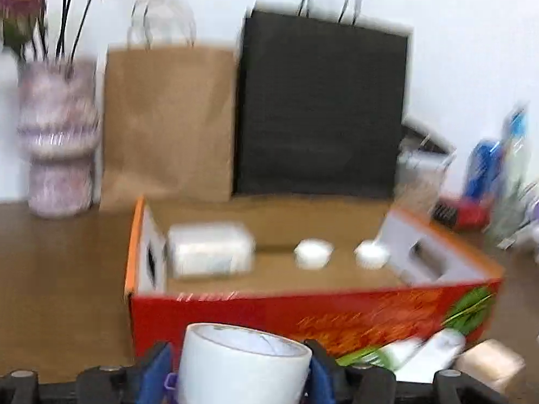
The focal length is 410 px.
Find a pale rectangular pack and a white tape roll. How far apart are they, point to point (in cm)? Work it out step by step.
Pale rectangular pack: pixel (210, 249), depth ≈ 42.7 cm
White tape roll: pixel (243, 384), depth ≈ 11.0 cm
Offset across the image ≈ 4.9 cm
Depth offset = 42.7 - 11.0 = 31.7 cm
Straight-line distance = √(offset across the image² + depth offset²) = √(4.9² + 31.7²) = 32.1 cm
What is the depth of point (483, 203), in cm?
70.4
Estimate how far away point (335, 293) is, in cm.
28.2
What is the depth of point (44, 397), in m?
0.091
